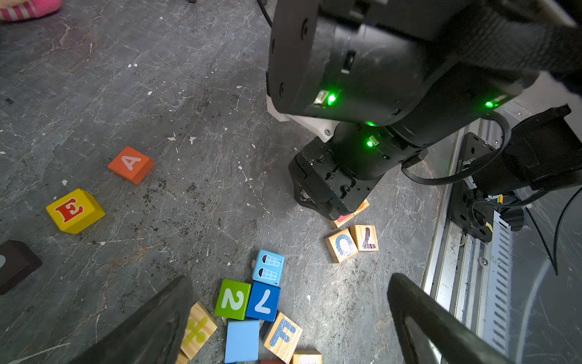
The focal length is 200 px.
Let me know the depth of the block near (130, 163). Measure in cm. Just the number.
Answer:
22.5
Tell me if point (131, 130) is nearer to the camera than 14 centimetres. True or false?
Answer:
false
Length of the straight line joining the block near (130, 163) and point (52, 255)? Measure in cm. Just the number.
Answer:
10.2
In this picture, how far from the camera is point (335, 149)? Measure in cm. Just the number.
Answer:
17.6
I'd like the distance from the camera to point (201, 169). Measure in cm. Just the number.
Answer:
25.7
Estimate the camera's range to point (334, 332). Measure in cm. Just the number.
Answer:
22.2
